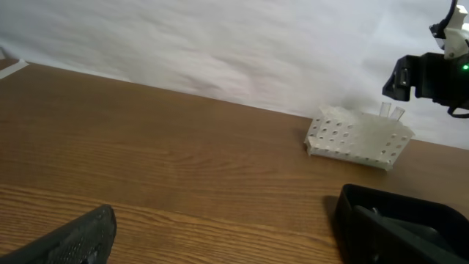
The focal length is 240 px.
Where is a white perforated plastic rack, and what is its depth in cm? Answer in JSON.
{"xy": [360, 138], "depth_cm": 46.1}
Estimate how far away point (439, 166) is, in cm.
55.3
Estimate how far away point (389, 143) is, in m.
0.461
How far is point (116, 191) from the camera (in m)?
0.315
